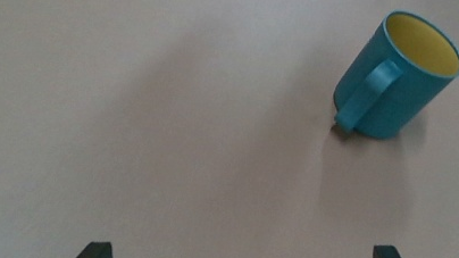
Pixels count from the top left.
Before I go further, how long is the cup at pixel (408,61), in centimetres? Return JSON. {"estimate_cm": 12.6}
